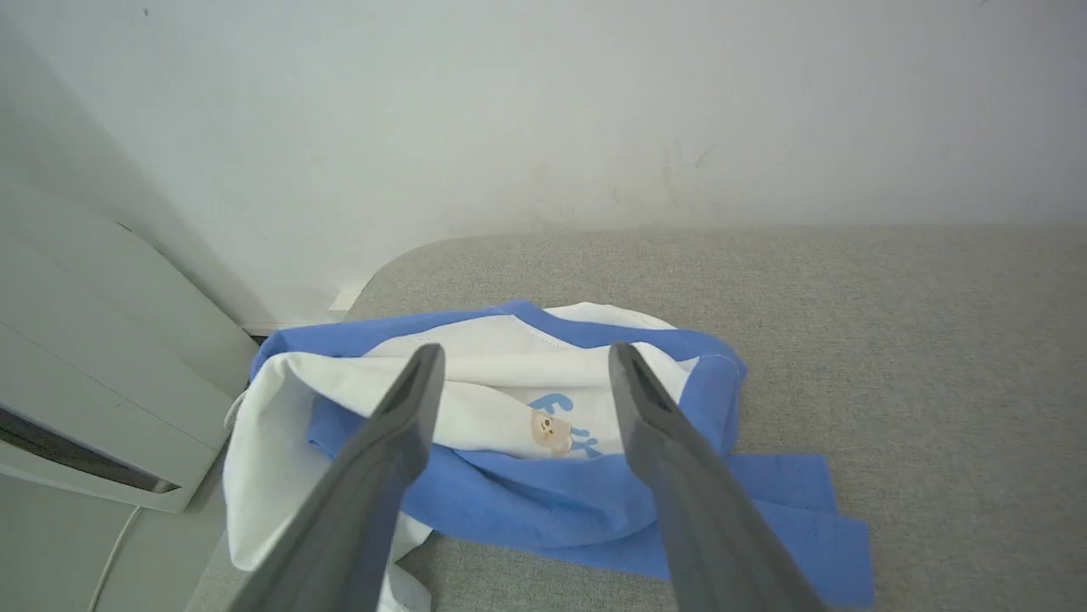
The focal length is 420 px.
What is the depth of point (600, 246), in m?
0.391
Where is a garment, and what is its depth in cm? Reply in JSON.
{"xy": [526, 485], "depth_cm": 17.7}
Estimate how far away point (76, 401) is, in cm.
51.3
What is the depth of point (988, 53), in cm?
31.7
